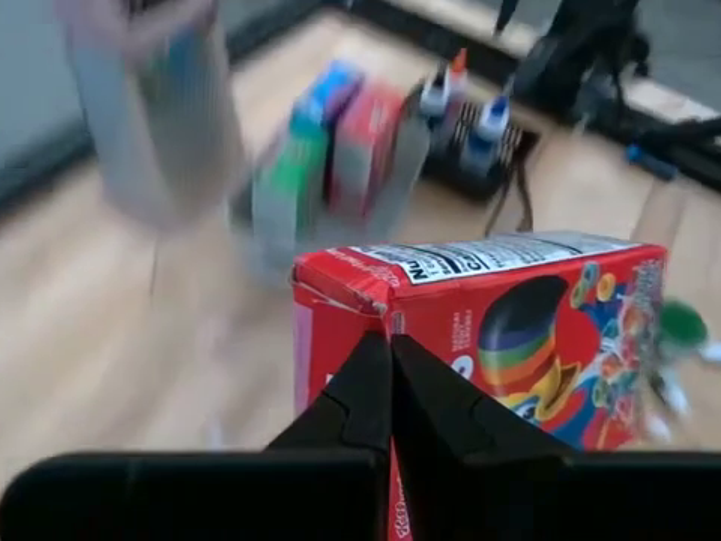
Between the box near column 506, row 340 and the point at column 693, row 397, the one more in the foreground is the box near column 506, row 340.
From where the picture was taken, the point at column 171, row 397 is about 385 mm away.
The point at column 646, row 66 sits 751 mm from the camera.
Going straight from the point at column 646, row 66 to the box near column 506, row 340 covers 808 mm.
